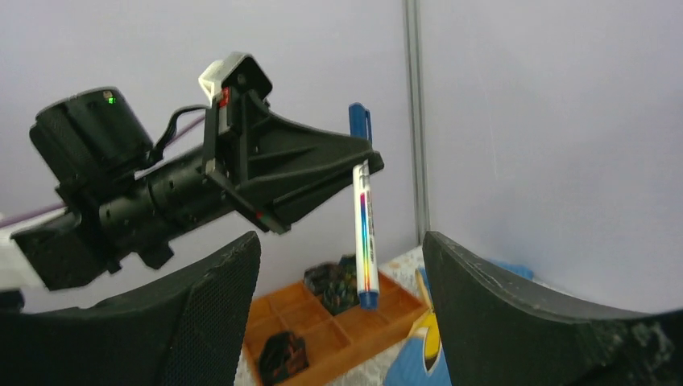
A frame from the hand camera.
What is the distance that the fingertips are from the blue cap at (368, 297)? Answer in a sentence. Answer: I estimate 0.040 metres.
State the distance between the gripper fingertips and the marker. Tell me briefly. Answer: 0.117 metres away.
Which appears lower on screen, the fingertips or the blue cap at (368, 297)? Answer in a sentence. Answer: The blue cap at (368, 297) is lower in the photo.
